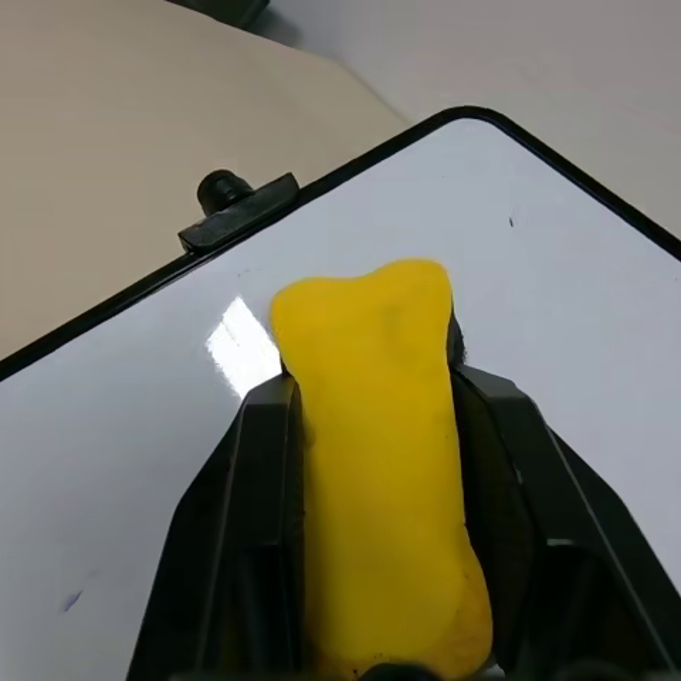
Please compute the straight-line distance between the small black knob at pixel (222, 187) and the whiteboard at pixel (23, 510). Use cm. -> 8.7 centimetres
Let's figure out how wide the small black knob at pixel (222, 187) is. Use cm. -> 1.2 centimetres
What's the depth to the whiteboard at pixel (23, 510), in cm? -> 10.8 centimetres
